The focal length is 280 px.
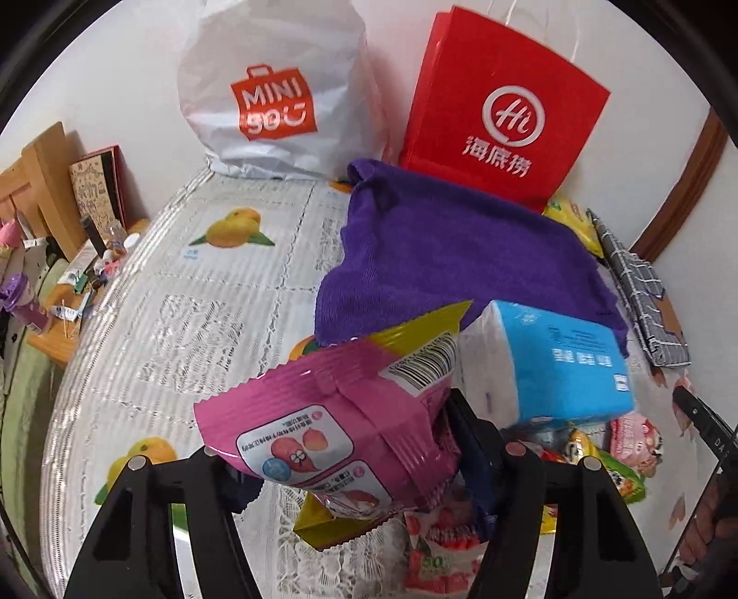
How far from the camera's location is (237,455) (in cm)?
6.4

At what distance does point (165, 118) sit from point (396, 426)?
0.600 m

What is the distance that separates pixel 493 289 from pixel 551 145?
0.231m

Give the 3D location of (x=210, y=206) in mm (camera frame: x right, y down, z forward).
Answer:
(-175, -130, 272)

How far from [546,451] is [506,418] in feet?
0.132

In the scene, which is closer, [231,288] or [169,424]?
[169,424]

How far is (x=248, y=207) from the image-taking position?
0.278 meters

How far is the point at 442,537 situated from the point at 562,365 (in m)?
0.132

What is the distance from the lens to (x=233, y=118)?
240 millimetres

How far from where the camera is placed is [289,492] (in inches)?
5.54

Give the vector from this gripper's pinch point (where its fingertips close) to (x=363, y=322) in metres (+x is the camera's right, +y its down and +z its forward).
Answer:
(0.000, -0.033, 0.066)

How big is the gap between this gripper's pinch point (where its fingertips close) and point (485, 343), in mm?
102

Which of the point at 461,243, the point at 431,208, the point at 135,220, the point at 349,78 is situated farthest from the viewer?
the point at 135,220

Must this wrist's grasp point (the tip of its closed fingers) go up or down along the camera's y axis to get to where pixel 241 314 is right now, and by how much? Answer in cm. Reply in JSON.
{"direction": "up", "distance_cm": 4.0}

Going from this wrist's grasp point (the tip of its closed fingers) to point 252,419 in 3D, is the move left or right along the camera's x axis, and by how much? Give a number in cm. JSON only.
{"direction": "left", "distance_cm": 3.0}

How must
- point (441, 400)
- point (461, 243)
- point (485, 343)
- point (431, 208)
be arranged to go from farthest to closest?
1. point (431, 208)
2. point (461, 243)
3. point (485, 343)
4. point (441, 400)

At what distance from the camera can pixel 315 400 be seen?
7.4 cm

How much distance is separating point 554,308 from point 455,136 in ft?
0.789

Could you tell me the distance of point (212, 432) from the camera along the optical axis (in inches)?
2.61

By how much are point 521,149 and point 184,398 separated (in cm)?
44.4

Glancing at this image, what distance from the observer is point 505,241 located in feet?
1.061

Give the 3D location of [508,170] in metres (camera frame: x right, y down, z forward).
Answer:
(0.194, -0.202, 0.308)

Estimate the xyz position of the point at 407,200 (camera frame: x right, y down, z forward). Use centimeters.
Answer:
(5.4, -14.8, 32.6)

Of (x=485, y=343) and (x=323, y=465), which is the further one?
(x=485, y=343)

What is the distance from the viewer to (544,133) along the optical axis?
9.84 inches

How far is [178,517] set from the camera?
0.371 feet
